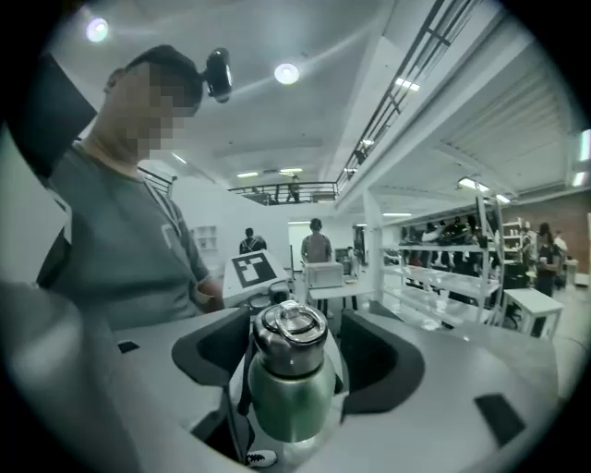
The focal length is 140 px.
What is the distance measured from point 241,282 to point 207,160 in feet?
23.731

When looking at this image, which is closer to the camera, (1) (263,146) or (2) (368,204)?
(2) (368,204)

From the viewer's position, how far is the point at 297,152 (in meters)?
5.313

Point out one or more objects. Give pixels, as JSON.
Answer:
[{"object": "lid", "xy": [291, 334]}]

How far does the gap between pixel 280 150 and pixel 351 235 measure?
488.5 cm

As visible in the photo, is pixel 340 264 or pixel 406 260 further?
pixel 406 260

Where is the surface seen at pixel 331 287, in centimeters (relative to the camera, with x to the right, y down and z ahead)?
(42.5, 55.1, 157.3)

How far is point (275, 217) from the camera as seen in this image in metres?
3.739

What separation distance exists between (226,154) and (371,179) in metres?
5.677

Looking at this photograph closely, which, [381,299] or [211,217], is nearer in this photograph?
[381,299]

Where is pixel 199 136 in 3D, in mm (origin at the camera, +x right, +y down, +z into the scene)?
(-3408, -3694, 3616)

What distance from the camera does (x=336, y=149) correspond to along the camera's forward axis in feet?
16.098

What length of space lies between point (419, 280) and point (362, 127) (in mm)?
4738

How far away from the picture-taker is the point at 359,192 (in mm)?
3008

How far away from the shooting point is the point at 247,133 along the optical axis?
13.179 ft

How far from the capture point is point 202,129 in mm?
3393

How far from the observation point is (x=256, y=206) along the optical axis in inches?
143.88

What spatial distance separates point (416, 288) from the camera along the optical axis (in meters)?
2.070
